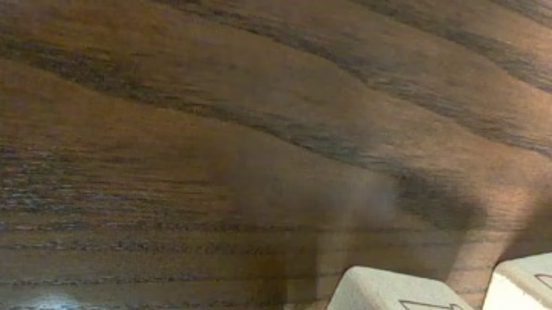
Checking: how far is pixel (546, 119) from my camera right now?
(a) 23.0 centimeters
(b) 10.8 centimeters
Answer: (b)
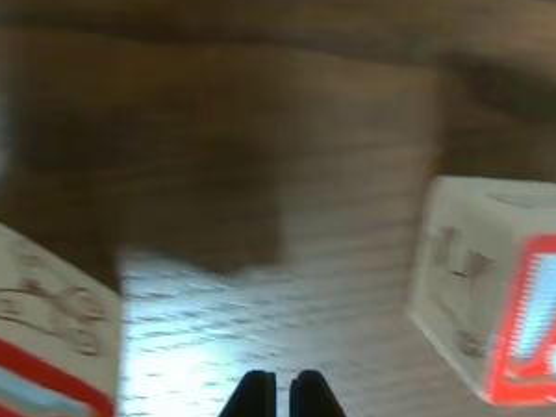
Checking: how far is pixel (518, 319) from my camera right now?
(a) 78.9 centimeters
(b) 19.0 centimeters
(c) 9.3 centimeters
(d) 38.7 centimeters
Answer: (c)
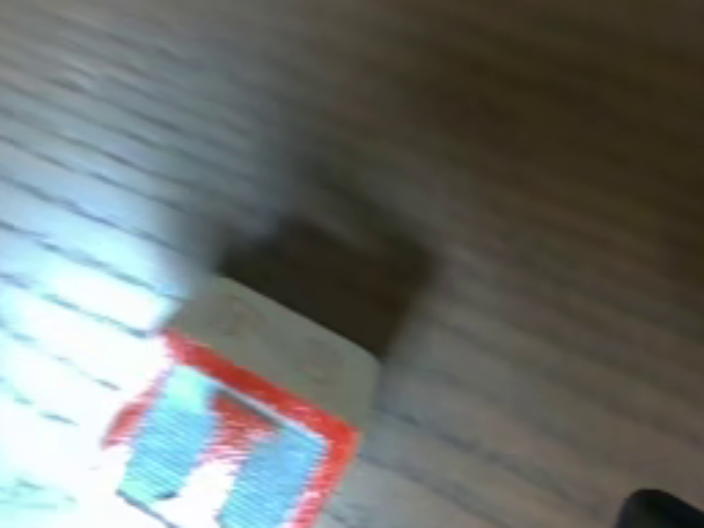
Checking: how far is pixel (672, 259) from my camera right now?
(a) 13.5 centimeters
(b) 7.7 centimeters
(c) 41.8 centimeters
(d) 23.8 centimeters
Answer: (a)
